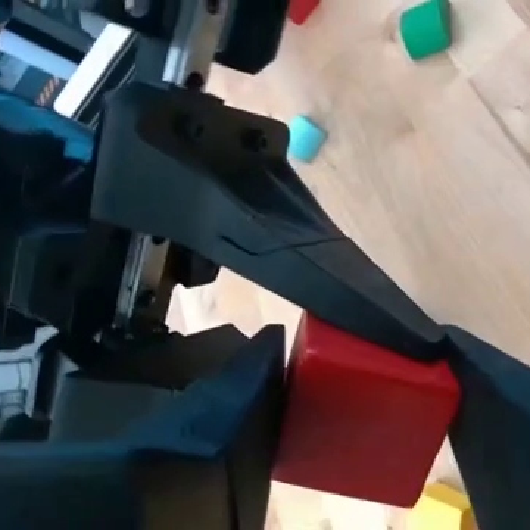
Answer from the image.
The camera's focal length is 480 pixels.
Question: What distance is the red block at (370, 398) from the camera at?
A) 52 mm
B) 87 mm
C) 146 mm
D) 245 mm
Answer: B)

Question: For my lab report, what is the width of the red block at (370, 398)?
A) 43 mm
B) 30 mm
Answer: B)

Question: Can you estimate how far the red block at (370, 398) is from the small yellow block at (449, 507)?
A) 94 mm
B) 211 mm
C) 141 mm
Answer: B)

